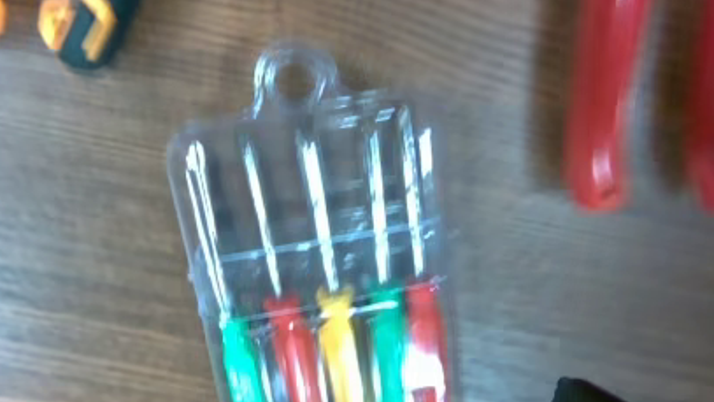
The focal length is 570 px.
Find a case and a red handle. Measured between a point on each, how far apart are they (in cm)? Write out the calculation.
Case: at (304, 185), depth: about 16.5 cm
Red handle: at (297, 353), depth: about 17.8 cm
Difference across the image: about 5.2 cm
Depth difference = 17.8 - 16.5 = 1.3 cm
Total distance = sqrt(difference across the image^2 + depth difference^2) = sqrt(5.2^2 + 1.3^2) = 5.4 cm
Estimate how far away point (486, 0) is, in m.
0.153
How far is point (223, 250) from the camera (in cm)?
17.0
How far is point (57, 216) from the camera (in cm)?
16.6
